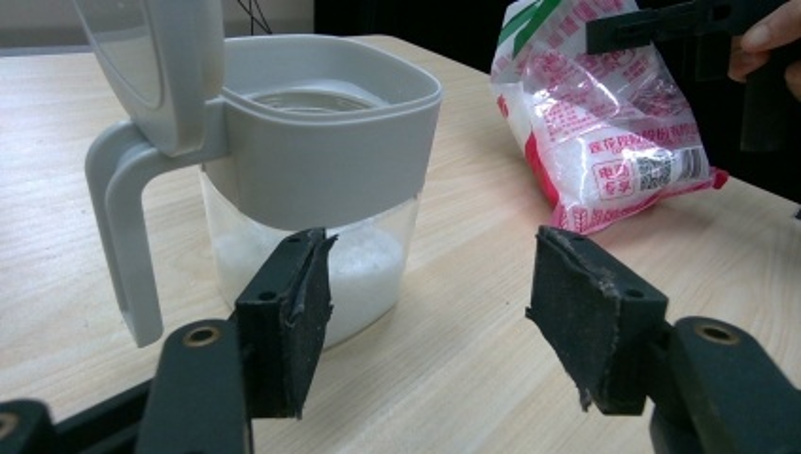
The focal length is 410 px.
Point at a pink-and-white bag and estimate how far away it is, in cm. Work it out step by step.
Location: (605, 122)
Edge pixels: (518, 139), (668, 70)
Apparent size = √((668 − 518)² + (139 − 70)²) = 165 px
Actual size ≈ 11.3 cm
Depth = focal length × actual size / apparent size = 410 × 11.3 / 165 = 28.1 cm
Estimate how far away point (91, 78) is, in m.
0.347
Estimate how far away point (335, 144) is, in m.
0.111
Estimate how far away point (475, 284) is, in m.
0.219
